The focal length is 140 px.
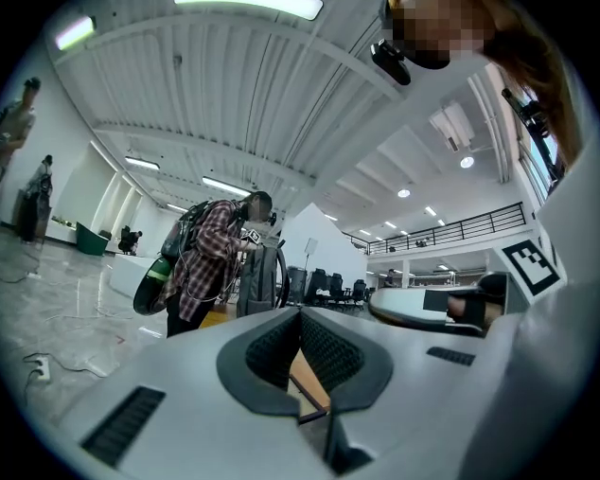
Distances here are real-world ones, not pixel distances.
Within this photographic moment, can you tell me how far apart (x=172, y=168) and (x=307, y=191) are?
11.913ft

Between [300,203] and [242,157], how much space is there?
5.365 ft

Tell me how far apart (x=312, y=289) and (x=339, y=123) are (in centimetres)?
377.9

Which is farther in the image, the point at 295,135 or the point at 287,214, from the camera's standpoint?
the point at 287,214

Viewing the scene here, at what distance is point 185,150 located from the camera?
2217 millimetres

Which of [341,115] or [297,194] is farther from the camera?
[297,194]

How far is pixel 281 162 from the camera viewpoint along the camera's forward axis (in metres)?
2.457

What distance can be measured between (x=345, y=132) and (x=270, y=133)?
112.6 centimetres

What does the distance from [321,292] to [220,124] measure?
423.9cm

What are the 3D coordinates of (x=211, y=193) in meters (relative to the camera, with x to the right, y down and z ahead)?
(-2.658, -1.392, 3.797)

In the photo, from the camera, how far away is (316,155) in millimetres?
2193

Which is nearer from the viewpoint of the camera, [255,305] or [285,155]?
[255,305]

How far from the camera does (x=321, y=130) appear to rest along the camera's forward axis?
1.722 metres

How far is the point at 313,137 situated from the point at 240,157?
4.255 feet

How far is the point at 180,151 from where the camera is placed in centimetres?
223.6

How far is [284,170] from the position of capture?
8.144 ft

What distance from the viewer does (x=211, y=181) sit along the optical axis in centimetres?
273.0

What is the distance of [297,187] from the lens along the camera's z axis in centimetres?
304.7

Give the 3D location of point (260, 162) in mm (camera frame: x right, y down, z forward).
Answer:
(-704, -1395, 2337)

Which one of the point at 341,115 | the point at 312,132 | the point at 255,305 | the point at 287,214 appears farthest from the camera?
the point at 287,214

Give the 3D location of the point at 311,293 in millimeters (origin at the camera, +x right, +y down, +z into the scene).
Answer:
(332, 1521, 3882)

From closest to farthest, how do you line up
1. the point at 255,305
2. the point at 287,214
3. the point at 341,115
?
the point at 255,305, the point at 341,115, the point at 287,214

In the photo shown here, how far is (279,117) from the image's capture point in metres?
1.605
